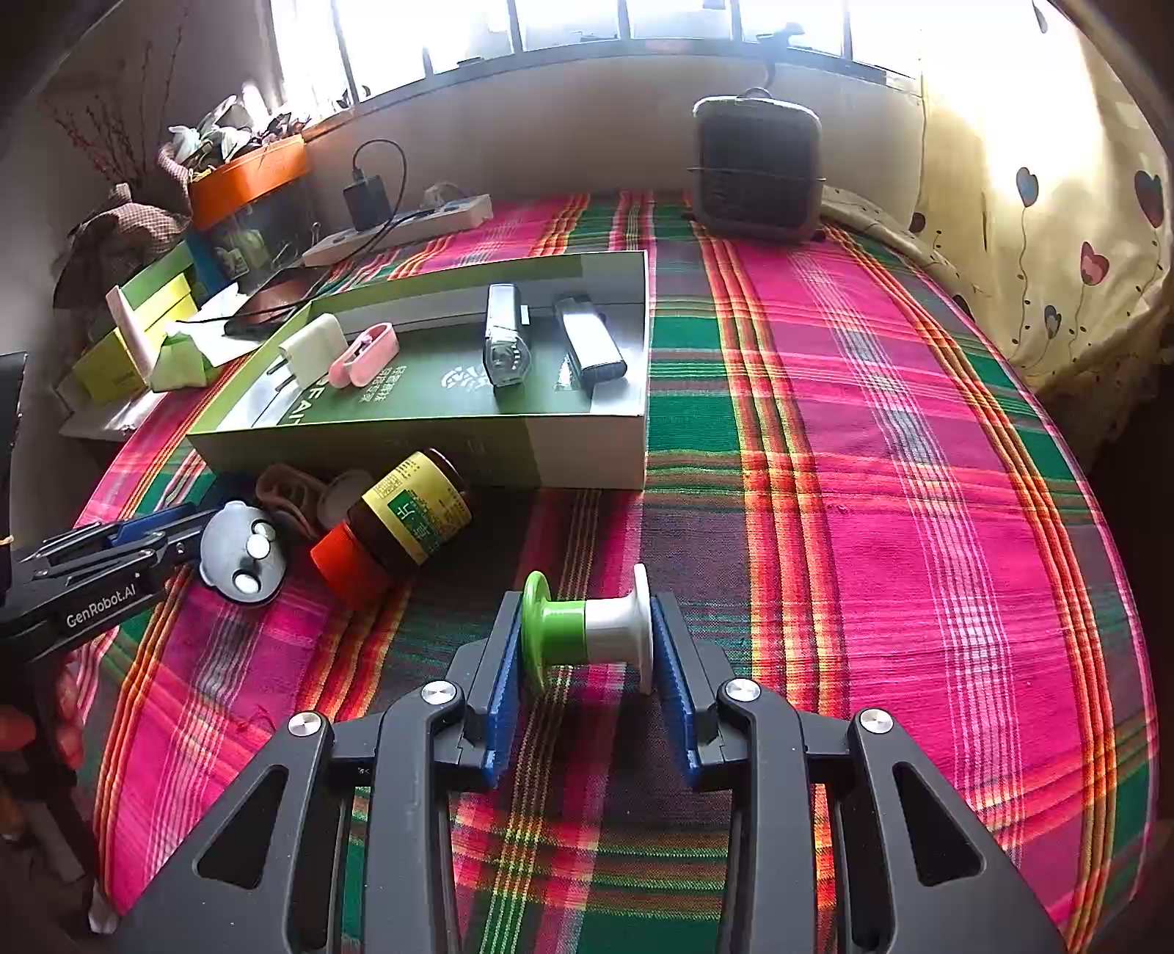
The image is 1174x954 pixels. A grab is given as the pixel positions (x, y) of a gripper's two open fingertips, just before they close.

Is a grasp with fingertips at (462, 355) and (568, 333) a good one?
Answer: Yes

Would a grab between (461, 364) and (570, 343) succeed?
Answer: Yes

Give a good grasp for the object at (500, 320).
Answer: [[478, 351], [553, 338]]

